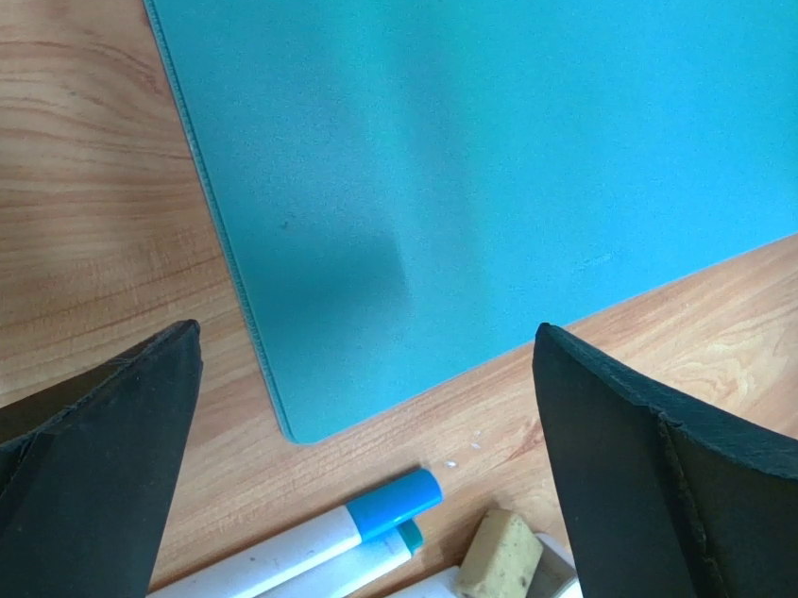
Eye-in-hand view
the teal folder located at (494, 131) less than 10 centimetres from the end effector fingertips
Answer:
yes
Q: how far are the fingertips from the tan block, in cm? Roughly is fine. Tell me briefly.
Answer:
The tan block is 10 centimetres away.
